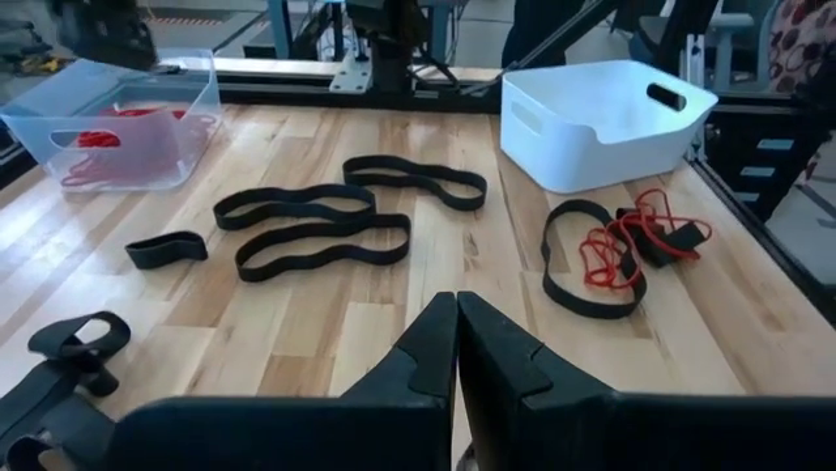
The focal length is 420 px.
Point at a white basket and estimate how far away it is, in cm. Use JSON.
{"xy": [593, 136], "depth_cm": 38.4}
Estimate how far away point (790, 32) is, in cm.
211.2
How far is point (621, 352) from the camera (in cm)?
28.7
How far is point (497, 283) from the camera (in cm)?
33.5
